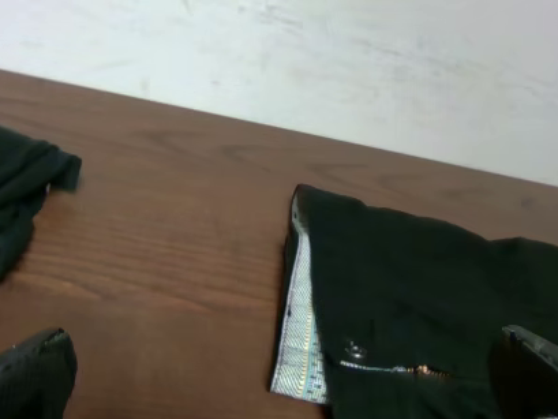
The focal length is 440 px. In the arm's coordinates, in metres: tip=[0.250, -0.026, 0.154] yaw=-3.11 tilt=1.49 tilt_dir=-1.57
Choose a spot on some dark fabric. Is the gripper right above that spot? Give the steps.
Dark fabric: at (422, 287)
Spot straight below the gripper: below the image
Error right in the image ~ 0.169 m
Error up in the image ~ 0.224 m
Image right, in the arm's axes = (cos(yaw), sin(yaw)) = (cos(-3.11), sin(-3.11)) = (-1.000, -0.032)
Image up, in the arm's axes = (-sin(yaw), cos(yaw)) = (0.032, -1.000)
Move = error right * image right + error up * image up = 0.169 * (-1.000, -0.032) + 0.224 * (0.032, -1.000) = (-0.162, -0.229) m
Goal = tip + move = (0.250, -0.026) + (-0.162, -0.229) = (0.088, -0.255) m
Distance to move = sqrt((-0.162)**2 + (-0.229)**2) = 0.281 m
Lined up (within 0.02 m)? 0.281 >= 0.02, so no
